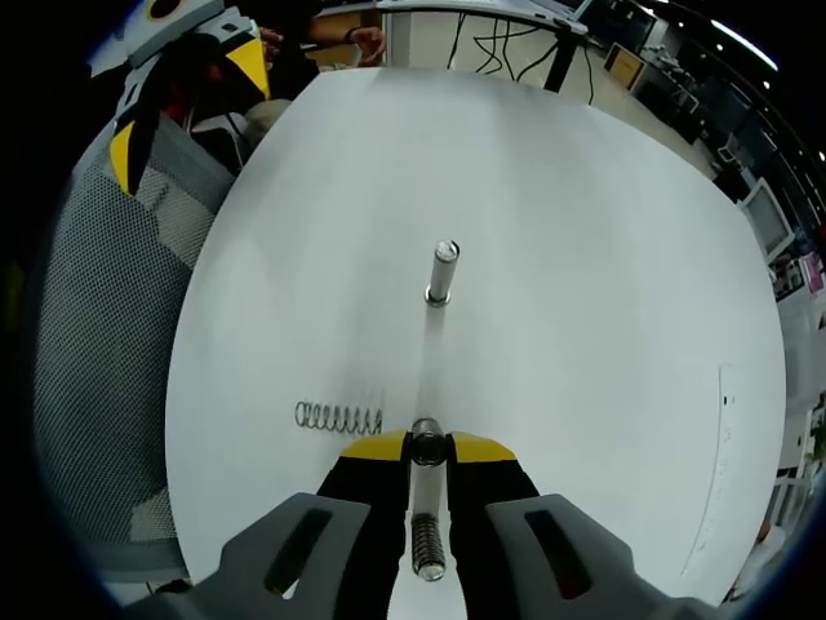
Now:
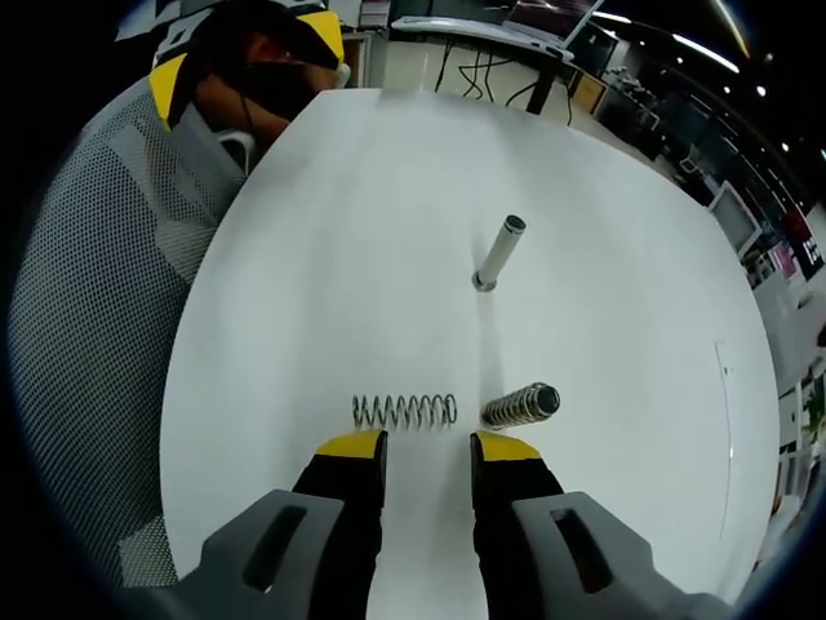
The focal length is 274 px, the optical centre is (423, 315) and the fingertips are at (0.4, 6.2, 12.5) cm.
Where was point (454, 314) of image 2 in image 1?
[402, 330]
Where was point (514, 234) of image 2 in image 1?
[448, 264]
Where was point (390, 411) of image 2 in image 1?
[330, 418]
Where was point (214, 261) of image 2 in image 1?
[205, 266]
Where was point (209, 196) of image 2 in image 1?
[202, 198]
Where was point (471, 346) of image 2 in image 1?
[413, 364]
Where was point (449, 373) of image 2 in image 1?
[386, 390]
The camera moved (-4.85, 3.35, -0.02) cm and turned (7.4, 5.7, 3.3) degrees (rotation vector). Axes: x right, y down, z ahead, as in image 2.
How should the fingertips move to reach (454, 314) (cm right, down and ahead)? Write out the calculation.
Match in image 1: (402, 330)
Lens distortion: small
Without the rotation = (402, 330) rotated by (-7.4, -5.7, -3.3) degrees = (376, 368)
Shift in x = 376 − 454 = -78 px
Pixels from centre = 376 − 423 = -47 px
Depth = (focal length × move right − pixels from centre × move ahead) / shift = (274 × (-4.85) − (-47) × (-0.02)) / (-78) = (-1328.9 − 0.94) / (-78) = -1329.84 / (-78) = 17.0 cm
Right of the camera = (x − centre x) × depth / focal length = (454 − 423) × 17.0 / 274 = 1.9 cm
Down from the camera = (y − centre y) × depth / focal length = (314 − 315) × 17.0 / 274 = -0.1 cm
From the fingertips = (right, down, depth) − fingertips = (1.9, -0.1, 17.0) − (0.4, 6.2, 12.5) = (1.5, -6.3, 4.5) cm
Between the fingers? no
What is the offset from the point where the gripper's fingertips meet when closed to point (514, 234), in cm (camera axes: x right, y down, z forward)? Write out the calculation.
Match in image 1: (448, 264)
Lens distortion: small
Without the rotation = (448, 264) rotated by (-7.4, -5.7, -3.3) degrees = (419, 300)
Shift in x = 419 − 514 = -95 px
Pixels from centre = 419 − 423 = -4 px
Depth = (focal length × move right − pixels from centre × move ahead) / shift = (274 × (-4.85) − (-4) × (-0.02)) / (-95) = (-1328.9 − 0.08) / (-95) = -1328.98 / (-95) = 14.0 cm
Right of the camera ≈ 5.0 cm
Down from the camera ≈ -4.5 cm
From the fingertips = (right, down, depth) − fingertips = (5.0, -4.5, 14.0) − (0.4, 6.2, 12.5) = (4.6, -10.7, 1.5) cm
Between the fingers? no
